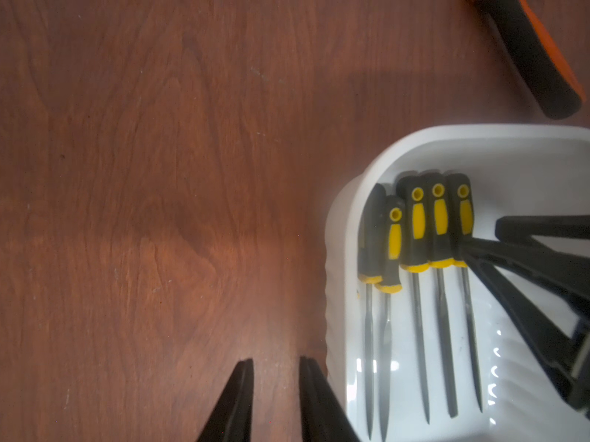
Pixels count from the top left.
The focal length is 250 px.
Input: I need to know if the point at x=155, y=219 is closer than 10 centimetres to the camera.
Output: no
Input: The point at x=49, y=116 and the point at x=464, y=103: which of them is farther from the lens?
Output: the point at x=464, y=103
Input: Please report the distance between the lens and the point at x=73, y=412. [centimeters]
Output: about 15.1 centimetres
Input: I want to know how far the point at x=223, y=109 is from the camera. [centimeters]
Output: about 15.9 centimetres
